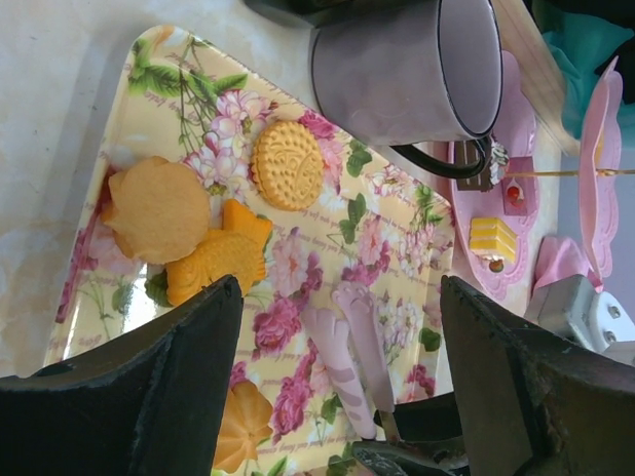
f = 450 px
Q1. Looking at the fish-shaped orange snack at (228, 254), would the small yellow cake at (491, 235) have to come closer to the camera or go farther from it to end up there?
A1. Closer.

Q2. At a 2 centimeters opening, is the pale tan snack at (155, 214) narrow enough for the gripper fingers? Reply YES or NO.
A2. NO.

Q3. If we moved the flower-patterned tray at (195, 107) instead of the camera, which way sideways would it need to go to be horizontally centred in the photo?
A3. Right.

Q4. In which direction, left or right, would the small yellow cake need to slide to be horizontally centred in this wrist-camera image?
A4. Left.

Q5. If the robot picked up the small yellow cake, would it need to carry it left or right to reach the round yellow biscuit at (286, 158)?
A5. Left.

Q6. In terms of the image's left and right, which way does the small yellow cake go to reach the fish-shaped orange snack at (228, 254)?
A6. Left.

